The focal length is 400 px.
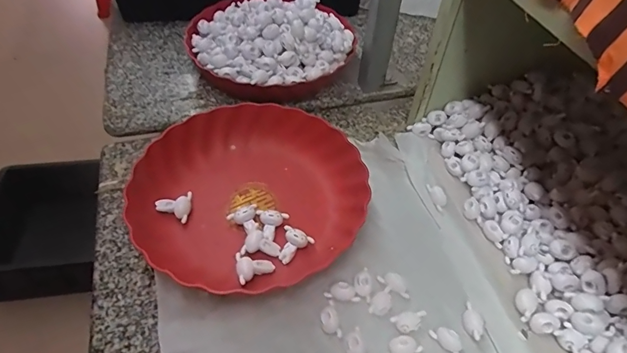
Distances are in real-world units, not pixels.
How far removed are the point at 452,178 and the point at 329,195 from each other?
148 mm

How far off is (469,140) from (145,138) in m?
0.413

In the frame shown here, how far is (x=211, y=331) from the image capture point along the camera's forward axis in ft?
1.164

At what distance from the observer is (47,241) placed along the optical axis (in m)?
1.084

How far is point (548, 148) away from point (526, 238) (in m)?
0.128

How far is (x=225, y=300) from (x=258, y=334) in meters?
0.045

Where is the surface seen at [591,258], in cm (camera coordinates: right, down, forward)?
(26.7, 7.9, 38.4)

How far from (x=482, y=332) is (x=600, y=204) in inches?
7.87

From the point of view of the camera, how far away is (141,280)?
0.394 m

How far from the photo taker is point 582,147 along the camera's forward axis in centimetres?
46.1

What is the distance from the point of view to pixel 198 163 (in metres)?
0.482

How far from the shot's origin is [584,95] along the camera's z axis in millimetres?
497

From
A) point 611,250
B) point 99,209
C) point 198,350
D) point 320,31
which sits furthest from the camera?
point 320,31

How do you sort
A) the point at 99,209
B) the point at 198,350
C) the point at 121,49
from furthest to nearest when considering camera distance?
the point at 121,49 > the point at 99,209 > the point at 198,350

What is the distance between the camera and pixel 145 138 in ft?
1.739

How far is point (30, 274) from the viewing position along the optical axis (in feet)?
3.486

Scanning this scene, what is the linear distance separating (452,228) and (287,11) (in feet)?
1.199

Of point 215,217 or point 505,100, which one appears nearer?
point 215,217

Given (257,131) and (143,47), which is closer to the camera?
(257,131)

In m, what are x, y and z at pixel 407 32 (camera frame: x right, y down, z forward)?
(0.168, -0.258, 0.719)

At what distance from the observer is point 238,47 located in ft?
1.784

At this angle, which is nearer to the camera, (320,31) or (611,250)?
(611,250)

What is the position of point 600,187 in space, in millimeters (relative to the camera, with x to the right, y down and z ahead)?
(310, 12, 433)
